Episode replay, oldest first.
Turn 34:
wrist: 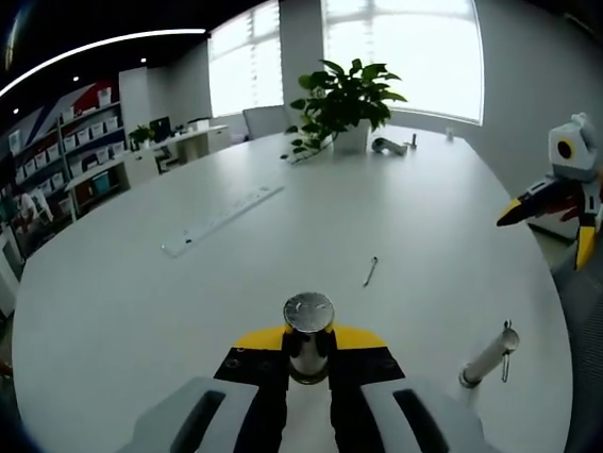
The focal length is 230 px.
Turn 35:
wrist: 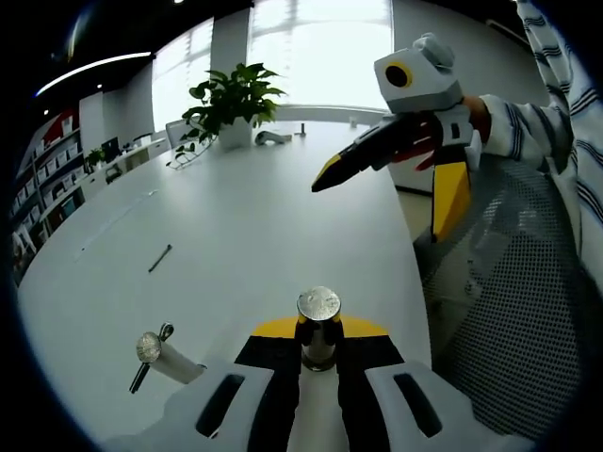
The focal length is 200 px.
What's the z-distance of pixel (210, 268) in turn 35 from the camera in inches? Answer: About 7.7 inches.
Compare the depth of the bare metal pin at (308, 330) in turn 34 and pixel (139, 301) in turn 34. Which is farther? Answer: Pixel (139, 301) in turn 34.
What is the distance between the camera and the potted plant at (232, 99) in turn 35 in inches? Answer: About 23.0 inches.
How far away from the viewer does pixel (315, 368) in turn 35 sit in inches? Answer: About 4.6 inches.
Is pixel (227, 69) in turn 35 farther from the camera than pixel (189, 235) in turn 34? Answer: Yes.
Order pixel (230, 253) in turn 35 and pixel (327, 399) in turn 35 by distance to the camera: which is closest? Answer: Pixel (327, 399) in turn 35.
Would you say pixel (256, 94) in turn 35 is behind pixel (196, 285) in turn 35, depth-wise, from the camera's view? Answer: Yes.
